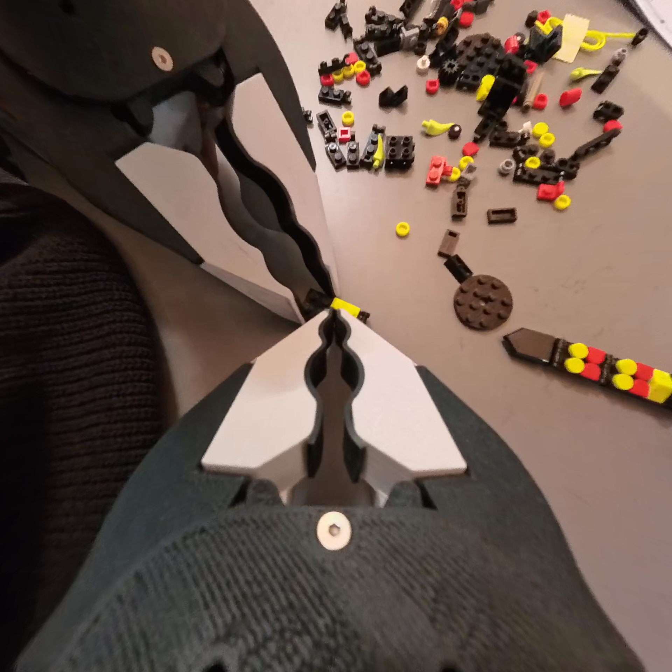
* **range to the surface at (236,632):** 4 centimetres
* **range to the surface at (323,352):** 10 centimetres
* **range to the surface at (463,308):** 16 centimetres
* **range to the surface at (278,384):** 9 centimetres
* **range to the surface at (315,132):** 19 centimetres
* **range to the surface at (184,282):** 18 centimetres
